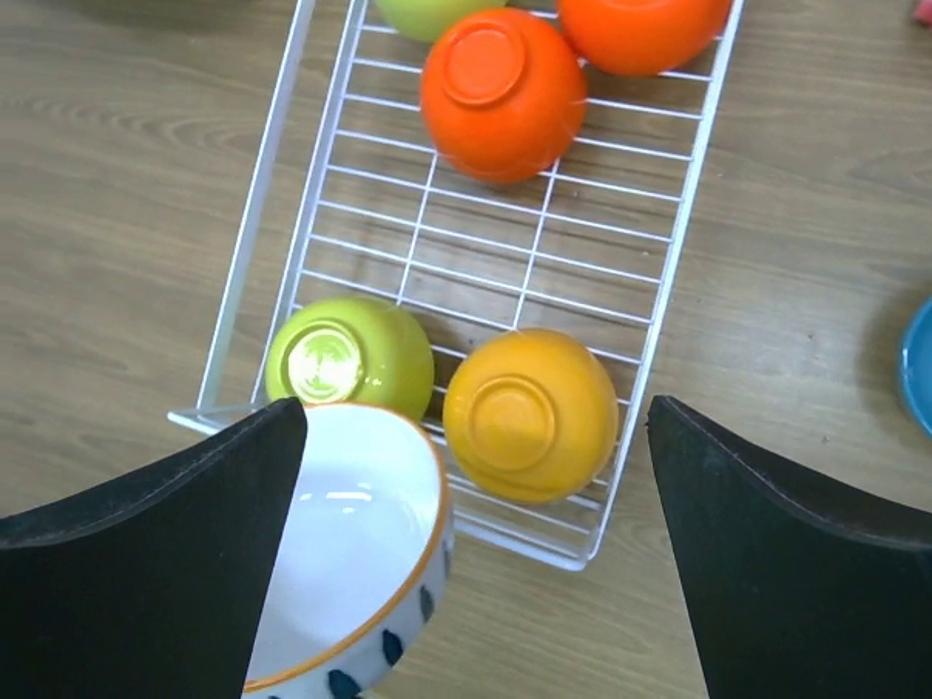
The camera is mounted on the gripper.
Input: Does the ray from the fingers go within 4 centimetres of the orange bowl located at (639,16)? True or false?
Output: False.
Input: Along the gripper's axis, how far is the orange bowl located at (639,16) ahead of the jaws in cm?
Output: 28.2
